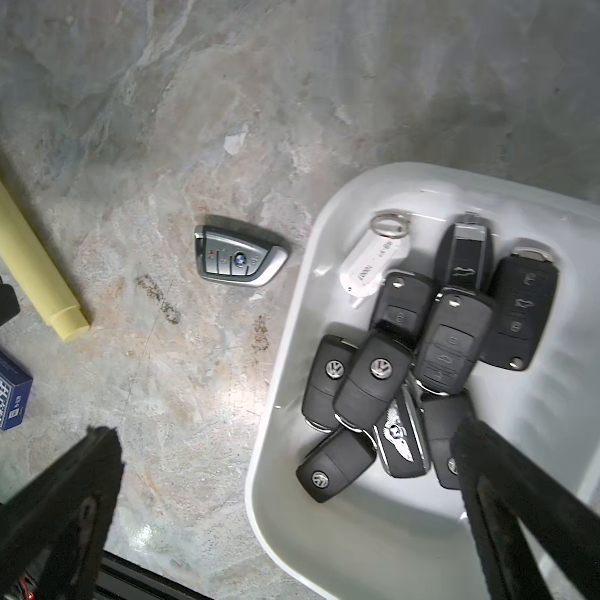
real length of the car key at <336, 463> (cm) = 6
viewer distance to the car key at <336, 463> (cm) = 25
